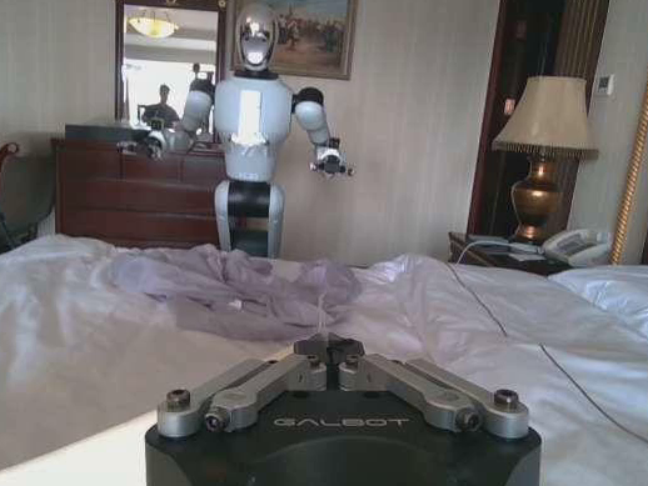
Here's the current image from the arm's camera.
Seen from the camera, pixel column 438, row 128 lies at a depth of 342cm.
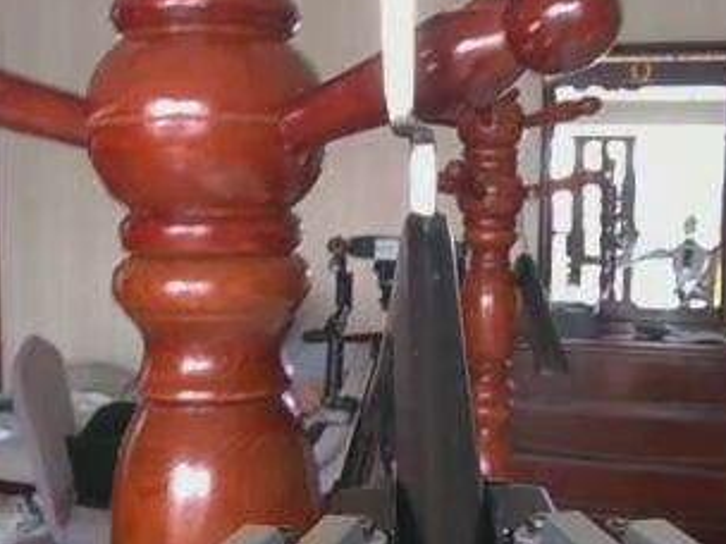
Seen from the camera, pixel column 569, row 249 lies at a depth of 348cm.
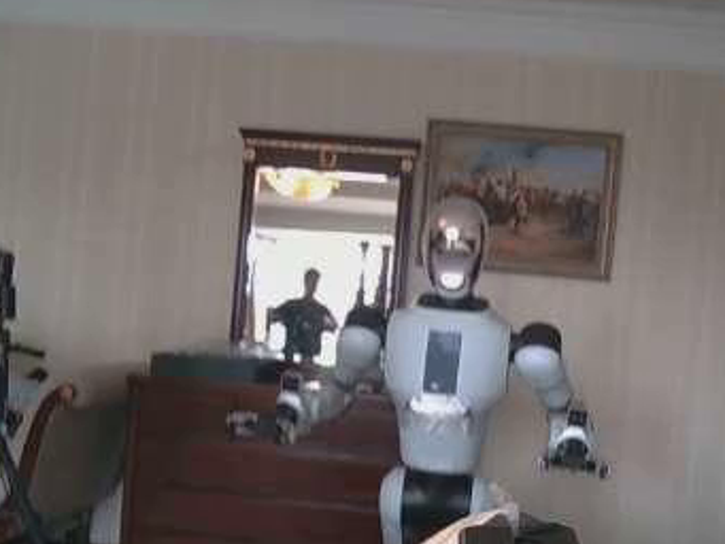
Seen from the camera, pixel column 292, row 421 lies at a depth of 173cm.
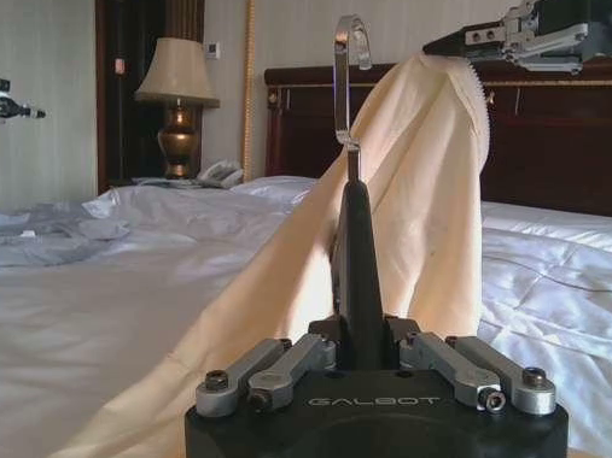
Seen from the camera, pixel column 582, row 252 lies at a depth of 96cm.
